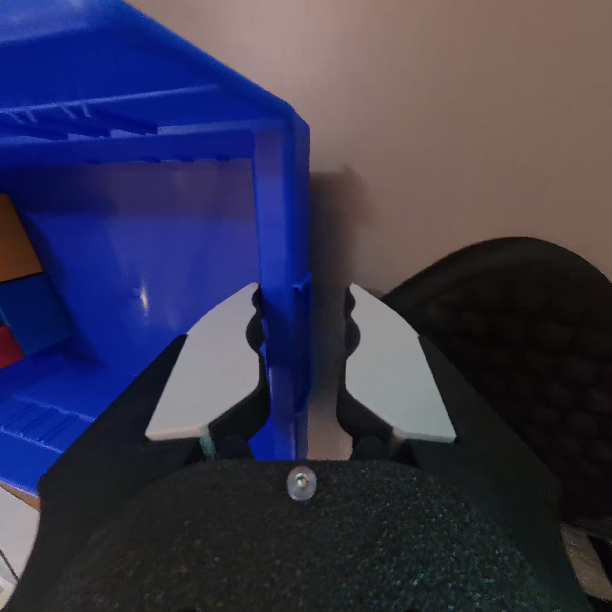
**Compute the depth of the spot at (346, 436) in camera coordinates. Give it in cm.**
21.0

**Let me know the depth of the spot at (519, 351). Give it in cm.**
12.5

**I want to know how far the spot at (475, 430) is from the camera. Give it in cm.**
6.3

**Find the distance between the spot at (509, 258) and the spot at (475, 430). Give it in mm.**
89

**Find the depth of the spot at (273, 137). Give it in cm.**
8.6

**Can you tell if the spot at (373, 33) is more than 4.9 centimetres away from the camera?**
yes

